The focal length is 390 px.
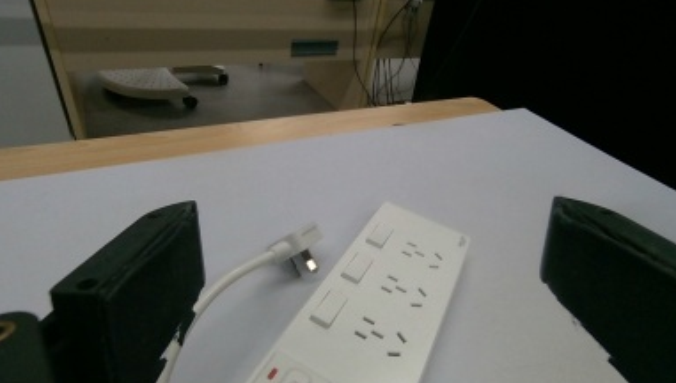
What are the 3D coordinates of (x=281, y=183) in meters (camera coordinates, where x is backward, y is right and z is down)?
(-0.401, -0.059, -0.008)

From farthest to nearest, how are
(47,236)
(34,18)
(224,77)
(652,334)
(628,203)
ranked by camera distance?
(224,77)
(34,18)
(628,203)
(47,236)
(652,334)

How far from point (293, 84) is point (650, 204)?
193.5 cm

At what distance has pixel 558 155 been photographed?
0.554 meters

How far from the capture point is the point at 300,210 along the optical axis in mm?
371

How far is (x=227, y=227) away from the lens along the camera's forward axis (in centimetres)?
33.7

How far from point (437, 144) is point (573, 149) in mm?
224

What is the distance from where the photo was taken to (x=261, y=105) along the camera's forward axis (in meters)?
1.912

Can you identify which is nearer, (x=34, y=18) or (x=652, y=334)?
(x=652, y=334)

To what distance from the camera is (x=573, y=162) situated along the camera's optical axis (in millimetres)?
545

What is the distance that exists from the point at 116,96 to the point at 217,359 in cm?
186.2

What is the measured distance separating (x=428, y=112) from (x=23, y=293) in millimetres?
575

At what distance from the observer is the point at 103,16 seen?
116.2 centimetres

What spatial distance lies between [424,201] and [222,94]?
174.9 cm

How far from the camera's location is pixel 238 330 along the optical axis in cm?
26.1

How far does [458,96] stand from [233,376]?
4.708 feet

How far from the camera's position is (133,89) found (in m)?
1.661

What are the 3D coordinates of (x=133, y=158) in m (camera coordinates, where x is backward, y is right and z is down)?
(-0.429, -0.230, -0.037)

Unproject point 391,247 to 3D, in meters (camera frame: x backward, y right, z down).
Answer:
(-0.313, 0.043, 0.045)

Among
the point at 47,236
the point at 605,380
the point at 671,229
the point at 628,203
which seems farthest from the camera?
the point at 628,203

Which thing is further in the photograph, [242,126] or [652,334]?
[242,126]

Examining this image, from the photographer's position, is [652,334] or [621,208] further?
[621,208]

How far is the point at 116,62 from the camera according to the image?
124.8cm
